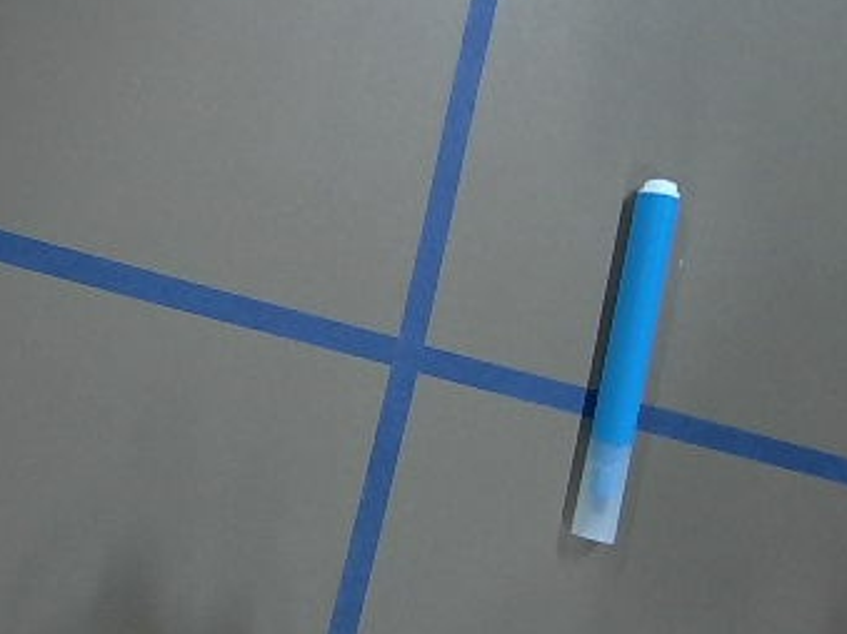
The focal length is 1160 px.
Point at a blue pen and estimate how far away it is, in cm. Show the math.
Position in the image: (655, 215)
Endpoints: (593, 540), (662, 180)
Size in pixels = √((662 - 593)² + (540 - 180)²) = 367 px
True size ≈ 13.2 cm
Depth = focal length × true size / size in pixels = 1160 × 13.2 / 367 = 41.7 cm
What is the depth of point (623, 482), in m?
0.413
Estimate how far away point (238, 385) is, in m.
0.388
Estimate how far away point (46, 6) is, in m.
0.380
